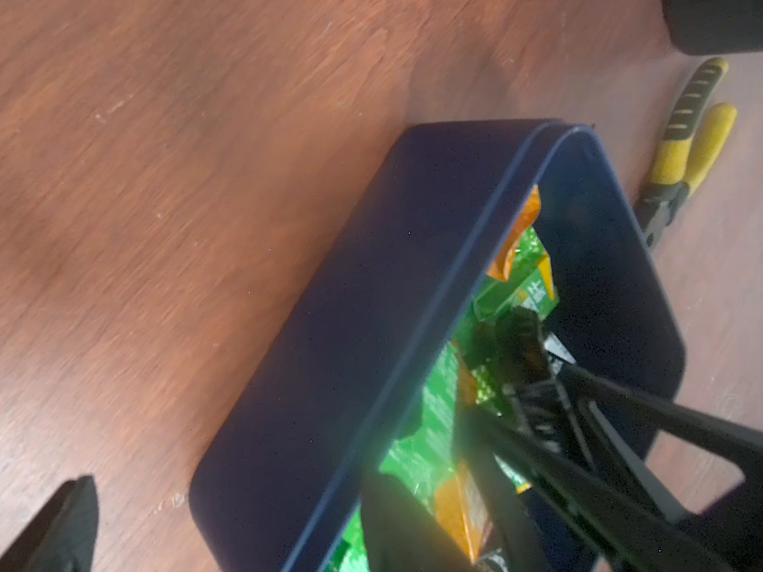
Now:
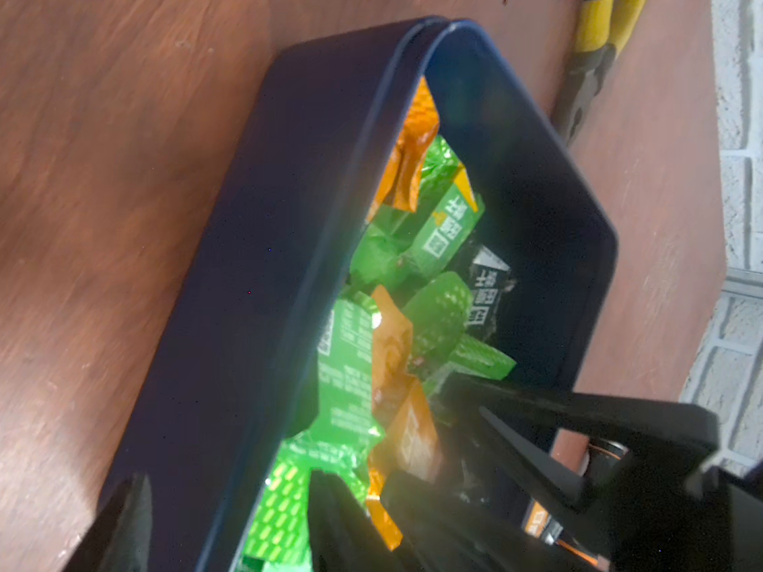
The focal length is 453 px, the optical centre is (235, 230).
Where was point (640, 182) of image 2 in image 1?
[702, 323]
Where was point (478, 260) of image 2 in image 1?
[546, 346]
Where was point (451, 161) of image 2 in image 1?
[537, 249]
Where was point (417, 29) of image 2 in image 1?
[544, 126]
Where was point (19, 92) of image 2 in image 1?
[227, 114]
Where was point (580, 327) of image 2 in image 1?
[642, 434]
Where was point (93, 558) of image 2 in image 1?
on the gripper
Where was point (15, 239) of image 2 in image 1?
[196, 225]
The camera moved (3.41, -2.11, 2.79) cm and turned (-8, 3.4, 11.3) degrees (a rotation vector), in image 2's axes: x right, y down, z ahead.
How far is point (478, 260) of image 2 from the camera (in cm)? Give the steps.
Same point in image 1: (546, 346)
Lens distortion: small, but non-square pixels can throw off triangulation
Depth by eye ≈ 21.7 cm
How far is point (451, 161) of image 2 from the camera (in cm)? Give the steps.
Same point in image 1: (537, 249)
Lens distortion: small
Without the rotation = (537, 249) rotated by (8, -3.4, -11.3) degrees = (495, 131)
Parallax in x = 495 − 451 = 44 px
Pixels from centre = 495 − 235 = 260 px
Depth = (focal length × move right − pixels from centre × move ahead) ÷ parallax = (453 × 3.41 − 260 × 2.79) ÷ 44 = (1544.73 − 725.4) ÷ 44 = 819.33 ÷ 44 = 18.6 cm
